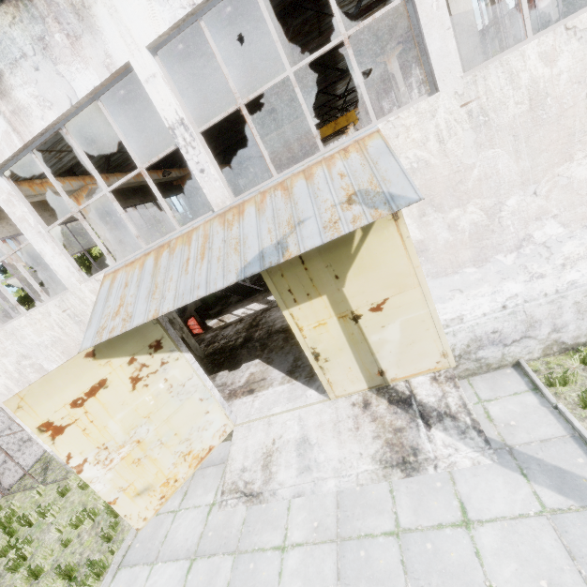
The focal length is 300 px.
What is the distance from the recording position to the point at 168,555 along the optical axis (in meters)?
6.06

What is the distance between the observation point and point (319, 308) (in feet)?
20.4

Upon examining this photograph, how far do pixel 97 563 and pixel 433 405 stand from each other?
809cm

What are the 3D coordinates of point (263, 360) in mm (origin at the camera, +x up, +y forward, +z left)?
(-2335, 10447, 1038)

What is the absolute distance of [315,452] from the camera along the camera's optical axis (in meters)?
6.40

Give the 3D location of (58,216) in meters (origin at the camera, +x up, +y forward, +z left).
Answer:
(3.26, 12.57, 9.90)

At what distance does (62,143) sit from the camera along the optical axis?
35.2ft

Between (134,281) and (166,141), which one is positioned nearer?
(134,281)

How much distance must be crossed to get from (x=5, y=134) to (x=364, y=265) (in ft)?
23.3

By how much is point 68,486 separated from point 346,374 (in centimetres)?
998

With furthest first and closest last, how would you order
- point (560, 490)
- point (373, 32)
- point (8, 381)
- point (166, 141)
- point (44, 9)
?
point (373, 32)
point (166, 141)
point (8, 381)
point (44, 9)
point (560, 490)

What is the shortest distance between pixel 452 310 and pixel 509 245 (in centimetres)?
149

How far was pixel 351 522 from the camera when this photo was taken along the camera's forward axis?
5043 mm

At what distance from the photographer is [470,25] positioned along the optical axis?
24.1 feet

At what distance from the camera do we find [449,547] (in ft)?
13.8

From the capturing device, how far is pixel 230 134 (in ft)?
73.1

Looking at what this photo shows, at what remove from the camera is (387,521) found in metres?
4.81

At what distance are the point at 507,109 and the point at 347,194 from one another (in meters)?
2.77

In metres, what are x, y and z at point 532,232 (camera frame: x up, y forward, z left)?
(1.04, 5.13, -4.05)

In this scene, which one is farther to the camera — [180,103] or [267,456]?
[267,456]

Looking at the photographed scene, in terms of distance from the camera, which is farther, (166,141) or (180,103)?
(166,141)

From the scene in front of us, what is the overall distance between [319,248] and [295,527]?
5083mm

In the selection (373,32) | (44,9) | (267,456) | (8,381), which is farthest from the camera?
(373,32)
